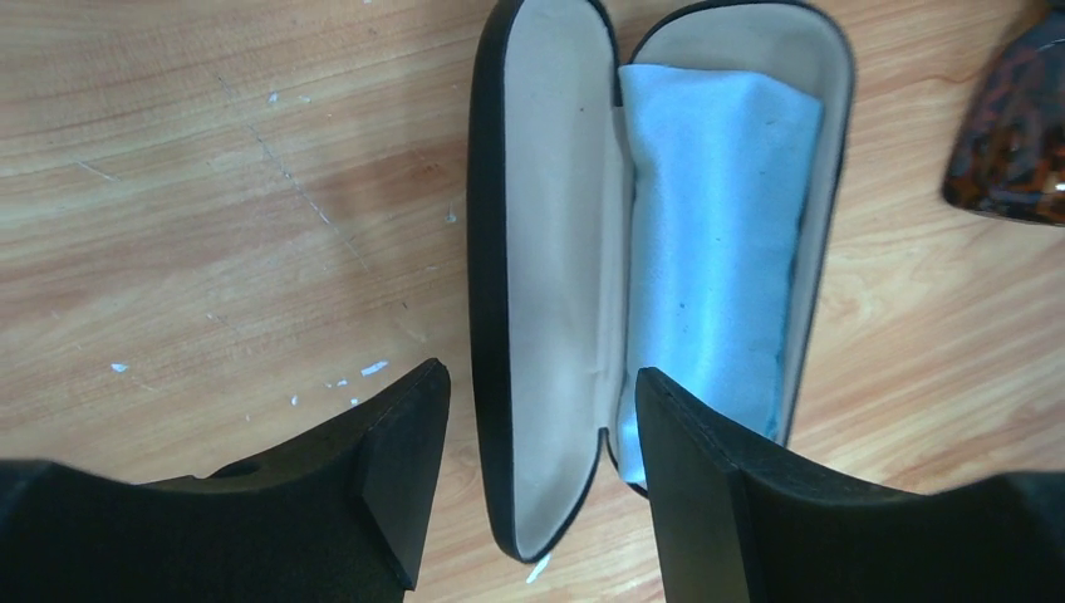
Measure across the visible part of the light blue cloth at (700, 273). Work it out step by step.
Actual size ~ 4.6 cm
Endpoints: (630, 273), (790, 274)
Size in pixels = sqrt((790 - 630)**2 + (274 - 273)**2) = 160 px
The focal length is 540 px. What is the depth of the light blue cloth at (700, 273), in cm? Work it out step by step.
Depth = focal length * actual size / size in pixels = 540 * 4.6 / 160 = 15.5 cm
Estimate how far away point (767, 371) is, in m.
0.168
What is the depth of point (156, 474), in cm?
16.8
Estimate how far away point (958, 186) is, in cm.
20.9
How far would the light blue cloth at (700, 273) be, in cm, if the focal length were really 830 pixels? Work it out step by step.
Depth = focal length * actual size / size in pixels = 830 * 4.6 / 160 = 23.9 cm
